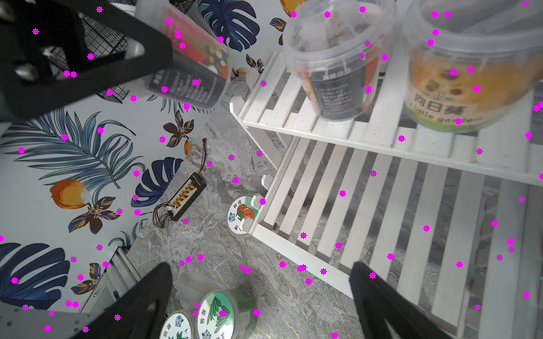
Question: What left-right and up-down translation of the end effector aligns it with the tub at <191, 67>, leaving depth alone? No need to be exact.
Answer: Left 5 centimetres, then up 9 centimetres.

